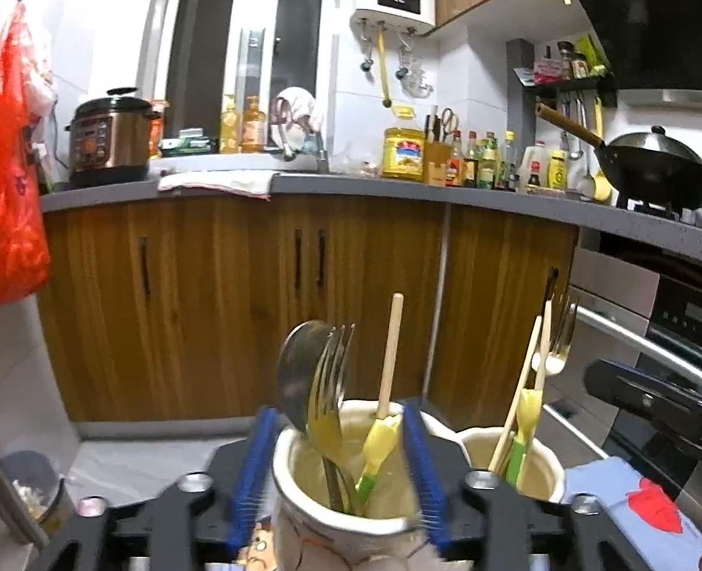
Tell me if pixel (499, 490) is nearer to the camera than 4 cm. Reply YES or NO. NO.
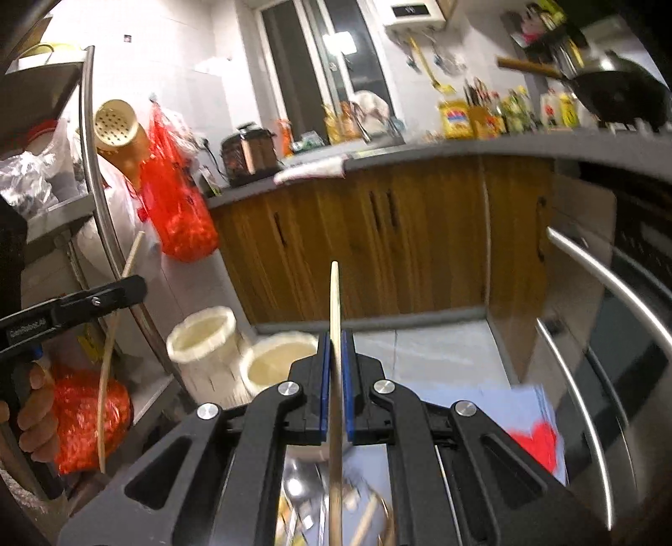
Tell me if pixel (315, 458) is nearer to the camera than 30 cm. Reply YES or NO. YES.
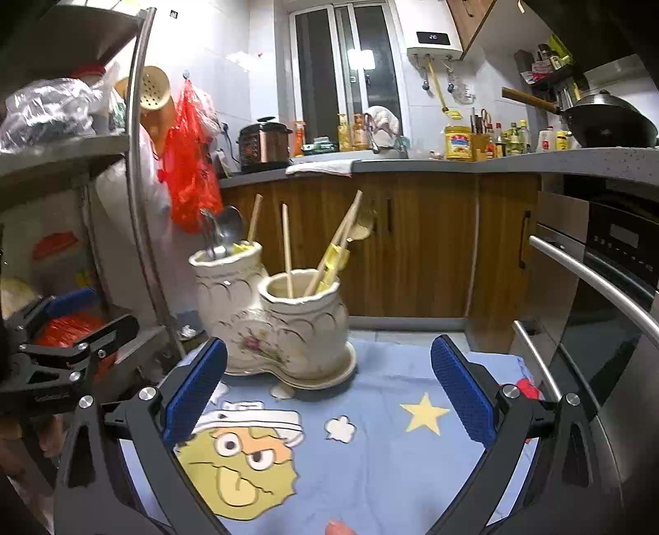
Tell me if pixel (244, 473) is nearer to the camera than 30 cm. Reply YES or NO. YES.
